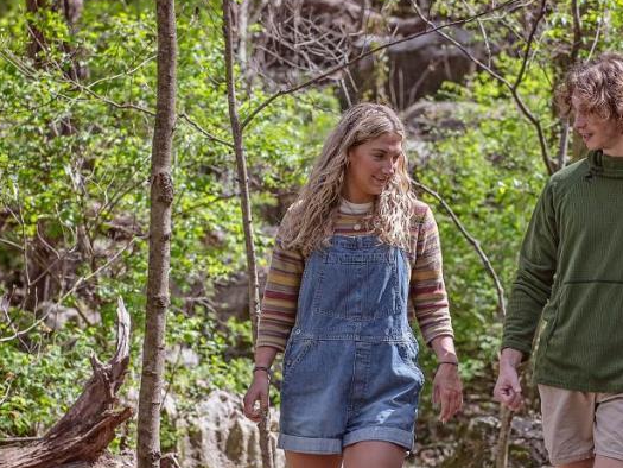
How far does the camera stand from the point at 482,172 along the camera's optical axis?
13.3 metres

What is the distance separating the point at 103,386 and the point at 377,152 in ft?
7.80

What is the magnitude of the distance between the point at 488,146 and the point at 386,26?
486cm

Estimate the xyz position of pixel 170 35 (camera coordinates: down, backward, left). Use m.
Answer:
(-0.62, -4.18, 0.44)

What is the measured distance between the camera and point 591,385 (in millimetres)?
4852

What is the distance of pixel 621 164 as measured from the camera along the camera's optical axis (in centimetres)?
501

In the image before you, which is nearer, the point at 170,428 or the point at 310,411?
the point at 310,411

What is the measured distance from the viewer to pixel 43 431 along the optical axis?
24.0 ft

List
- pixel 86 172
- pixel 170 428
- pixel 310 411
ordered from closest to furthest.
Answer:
pixel 310 411 → pixel 170 428 → pixel 86 172

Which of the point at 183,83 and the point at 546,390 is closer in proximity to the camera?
the point at 546,390

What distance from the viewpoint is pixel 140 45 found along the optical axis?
9.85 metres

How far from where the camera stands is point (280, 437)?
4764 millimetres

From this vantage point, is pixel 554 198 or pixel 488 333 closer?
pixel 554 198

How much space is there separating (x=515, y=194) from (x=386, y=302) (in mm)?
8005

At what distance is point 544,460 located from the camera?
860 cm

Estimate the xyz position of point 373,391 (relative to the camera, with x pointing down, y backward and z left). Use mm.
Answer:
(576, -4785, -226)

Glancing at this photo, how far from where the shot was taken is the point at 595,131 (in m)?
4.95

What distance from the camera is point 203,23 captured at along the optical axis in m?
10.8

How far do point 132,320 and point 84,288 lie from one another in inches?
21.0

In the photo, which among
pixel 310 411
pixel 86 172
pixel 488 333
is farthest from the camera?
pixel 488 333

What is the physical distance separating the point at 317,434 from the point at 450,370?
1.84 feet

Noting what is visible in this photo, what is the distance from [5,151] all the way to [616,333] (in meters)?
5.25

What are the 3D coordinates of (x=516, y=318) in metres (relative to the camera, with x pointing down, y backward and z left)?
(0.34, -5.29, -0.83)
